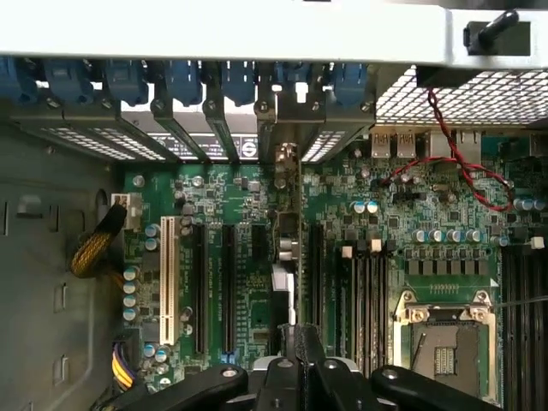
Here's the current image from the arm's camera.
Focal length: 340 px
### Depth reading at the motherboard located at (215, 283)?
Approx. 0.240 m.

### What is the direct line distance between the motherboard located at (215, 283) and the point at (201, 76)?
Approx. 0.154 m.

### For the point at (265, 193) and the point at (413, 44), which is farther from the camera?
The point at (265, 193).

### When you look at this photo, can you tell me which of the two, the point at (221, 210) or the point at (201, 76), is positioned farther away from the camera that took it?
The point at (221, 210).

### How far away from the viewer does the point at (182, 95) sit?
Approx. 0.122 m.

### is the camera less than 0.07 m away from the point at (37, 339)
No.

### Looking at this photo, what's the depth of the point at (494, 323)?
Approx. 0.246 m.

